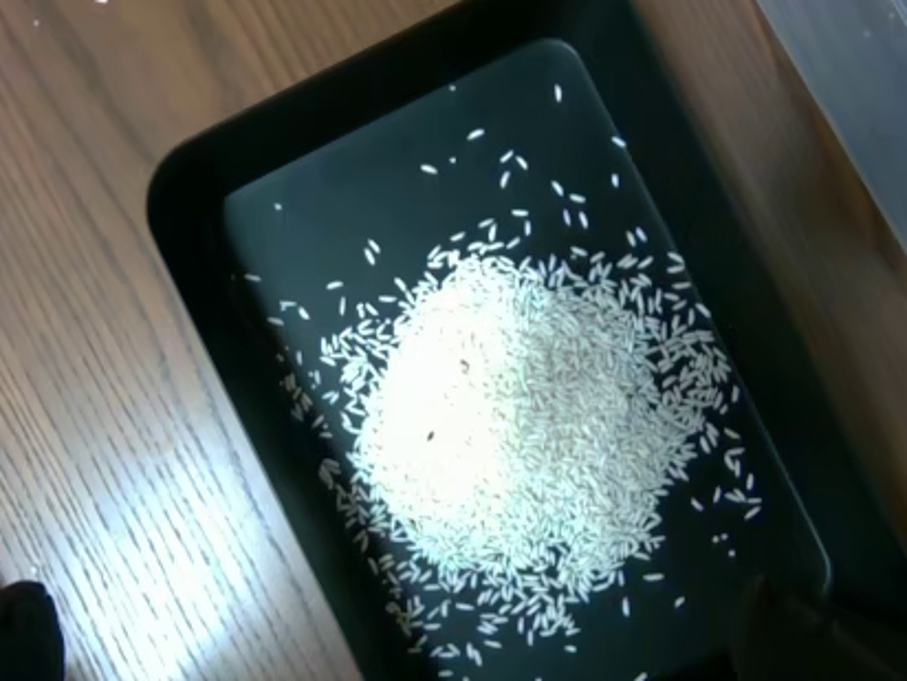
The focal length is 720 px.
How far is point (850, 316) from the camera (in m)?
0.279
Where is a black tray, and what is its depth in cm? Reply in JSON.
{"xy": [293, 184], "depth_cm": 28.8}
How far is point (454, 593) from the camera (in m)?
0.285
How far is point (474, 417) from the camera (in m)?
0.284
